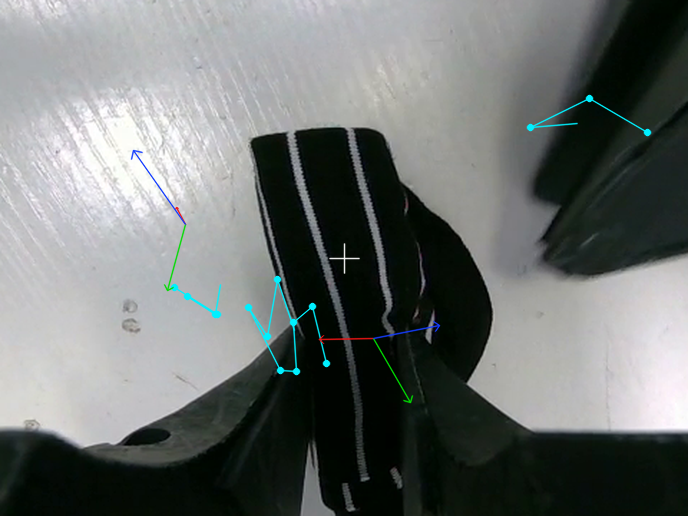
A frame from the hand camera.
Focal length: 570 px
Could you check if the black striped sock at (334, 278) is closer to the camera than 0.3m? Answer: Yes.
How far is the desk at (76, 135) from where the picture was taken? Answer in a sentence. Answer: The depth is 0.143m.
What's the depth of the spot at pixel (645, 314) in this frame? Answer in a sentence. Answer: The depth is 0.162m.
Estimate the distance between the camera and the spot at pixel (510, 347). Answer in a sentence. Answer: It's about 0.161m away.
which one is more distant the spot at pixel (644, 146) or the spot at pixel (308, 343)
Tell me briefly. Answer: The spot at pixel (308, 343), I'd say.
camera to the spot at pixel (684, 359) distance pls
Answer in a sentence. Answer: The spot at pixel (684, 359) sits about 0.166m away.
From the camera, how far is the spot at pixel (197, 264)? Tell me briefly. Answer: 0.151m from the camera.
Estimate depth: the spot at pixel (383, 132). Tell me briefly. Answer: 0.148m.
